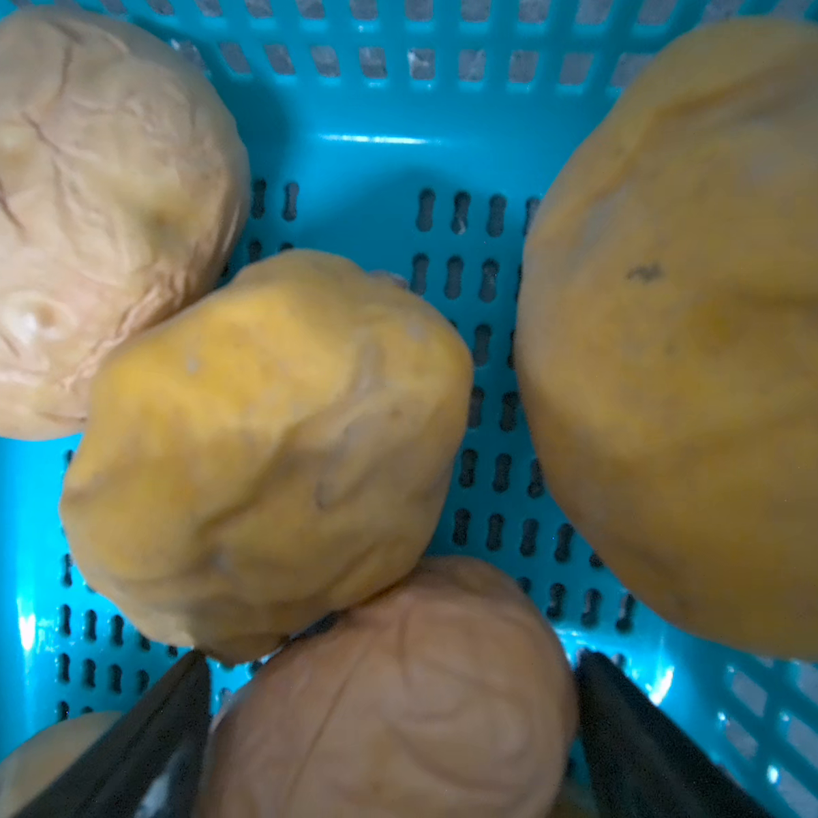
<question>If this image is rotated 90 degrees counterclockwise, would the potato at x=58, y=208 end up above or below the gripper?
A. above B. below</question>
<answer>B</answer>
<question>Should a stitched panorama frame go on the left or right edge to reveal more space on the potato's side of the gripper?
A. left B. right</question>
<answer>A</answer>
